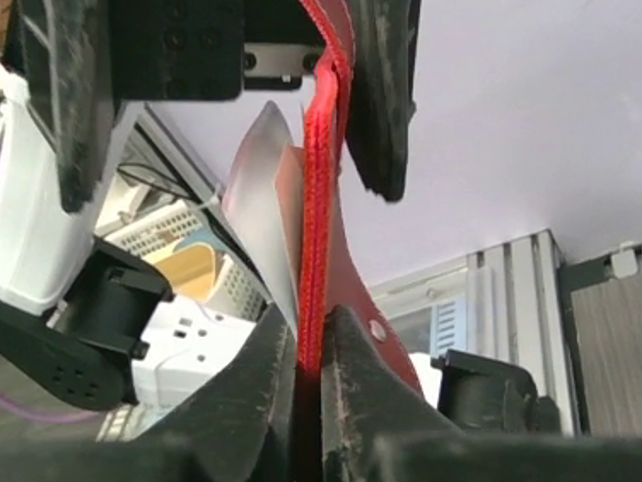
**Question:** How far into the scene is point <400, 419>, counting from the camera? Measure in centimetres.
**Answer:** around 8.6 centimetres

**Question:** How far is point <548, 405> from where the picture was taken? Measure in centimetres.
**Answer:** around 56.8 centimetres

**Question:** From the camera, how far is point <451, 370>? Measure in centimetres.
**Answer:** around 47.9 centimetres

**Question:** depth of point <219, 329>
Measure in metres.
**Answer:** around 0.491 metres

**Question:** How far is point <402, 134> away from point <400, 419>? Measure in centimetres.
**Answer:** around 8.4 centimetres

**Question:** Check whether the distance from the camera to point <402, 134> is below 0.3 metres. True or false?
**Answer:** true

